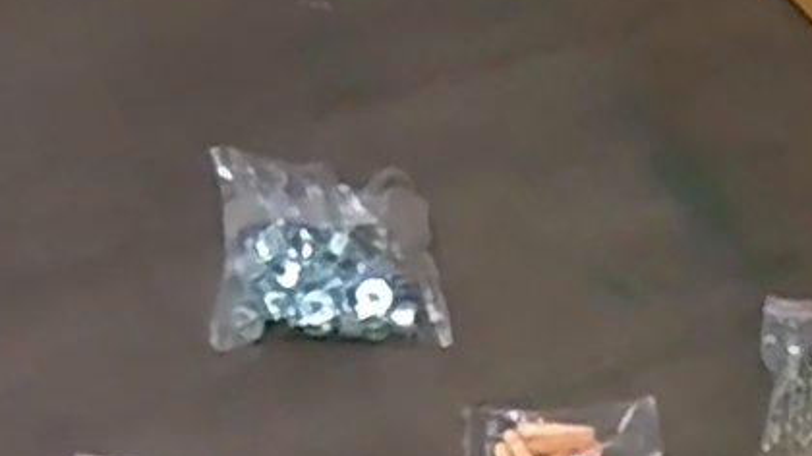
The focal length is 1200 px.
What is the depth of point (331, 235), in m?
0.488
